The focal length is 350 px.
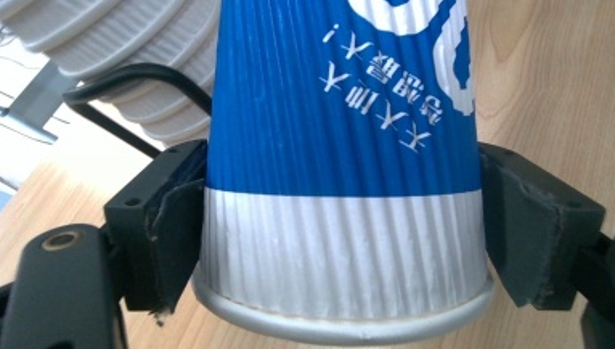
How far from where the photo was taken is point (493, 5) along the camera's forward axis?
0.754ft

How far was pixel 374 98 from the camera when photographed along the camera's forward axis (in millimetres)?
61

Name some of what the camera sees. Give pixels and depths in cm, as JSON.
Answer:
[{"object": "cup", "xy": [344, 135], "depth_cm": 6.2}]

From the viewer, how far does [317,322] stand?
0.065 metres

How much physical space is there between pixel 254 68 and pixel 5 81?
1.928 meters

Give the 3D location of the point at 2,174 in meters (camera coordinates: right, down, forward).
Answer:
(-1.713, -0.001, 1.979)

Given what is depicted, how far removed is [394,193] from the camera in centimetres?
6.4

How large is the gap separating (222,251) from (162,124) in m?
0.108

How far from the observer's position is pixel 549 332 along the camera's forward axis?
0.449 ft

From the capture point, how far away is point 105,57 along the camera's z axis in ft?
0.422

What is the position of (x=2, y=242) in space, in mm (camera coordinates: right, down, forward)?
(-332, 73, 385)

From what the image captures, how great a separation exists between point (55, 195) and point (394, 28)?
1.437 feet

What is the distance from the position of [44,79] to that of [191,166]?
1804mm

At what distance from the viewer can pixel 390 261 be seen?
6.4 cm

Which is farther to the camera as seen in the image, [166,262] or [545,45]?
[545,45]

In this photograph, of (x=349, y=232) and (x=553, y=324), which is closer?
(x=349, y=232)

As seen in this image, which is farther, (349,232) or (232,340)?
(232,340)

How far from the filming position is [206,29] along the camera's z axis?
141mm
